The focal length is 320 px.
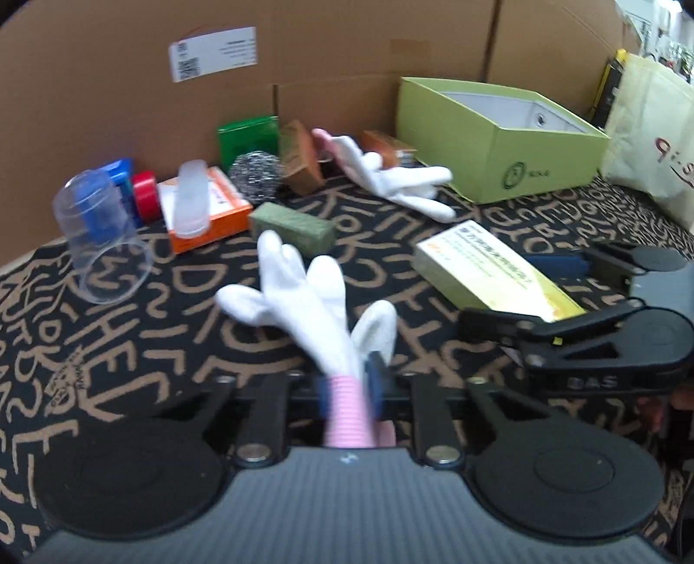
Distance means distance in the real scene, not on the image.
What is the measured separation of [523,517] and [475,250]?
0.660ft

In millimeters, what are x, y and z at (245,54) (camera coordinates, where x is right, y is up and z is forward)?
(-98, 217, 240)

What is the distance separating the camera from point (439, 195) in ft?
1.02

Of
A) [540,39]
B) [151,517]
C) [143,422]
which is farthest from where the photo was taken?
[540,39]

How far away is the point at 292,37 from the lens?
24.9 cm

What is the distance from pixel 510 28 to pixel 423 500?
593 mm

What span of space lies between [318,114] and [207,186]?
0.16 meters

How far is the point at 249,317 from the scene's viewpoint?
172mm

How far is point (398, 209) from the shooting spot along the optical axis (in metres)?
0.29

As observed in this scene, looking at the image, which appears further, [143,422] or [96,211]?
[96,211]

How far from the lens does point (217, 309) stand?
0.19 meters

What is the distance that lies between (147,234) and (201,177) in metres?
0.07

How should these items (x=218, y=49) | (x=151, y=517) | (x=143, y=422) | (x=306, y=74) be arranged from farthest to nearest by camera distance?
(x=306, y=74) → (x=218, y=49) → (x=143, y=422) → (x=151, y=517)

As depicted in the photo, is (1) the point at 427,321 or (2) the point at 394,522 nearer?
(2) the point at 394,522

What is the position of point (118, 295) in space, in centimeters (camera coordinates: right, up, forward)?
(-16.8, -0.9, 19.2)

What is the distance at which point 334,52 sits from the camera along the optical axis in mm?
282

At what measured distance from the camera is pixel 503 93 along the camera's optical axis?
394mm

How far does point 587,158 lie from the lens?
33.3 centimetres

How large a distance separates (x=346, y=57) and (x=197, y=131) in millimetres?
178

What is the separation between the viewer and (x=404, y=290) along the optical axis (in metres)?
0.22

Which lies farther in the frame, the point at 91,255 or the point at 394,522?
the point at 91,255

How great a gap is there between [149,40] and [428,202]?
11.59 inches

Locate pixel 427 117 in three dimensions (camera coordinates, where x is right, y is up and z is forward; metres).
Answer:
(0.087, 0.184, 0.320)
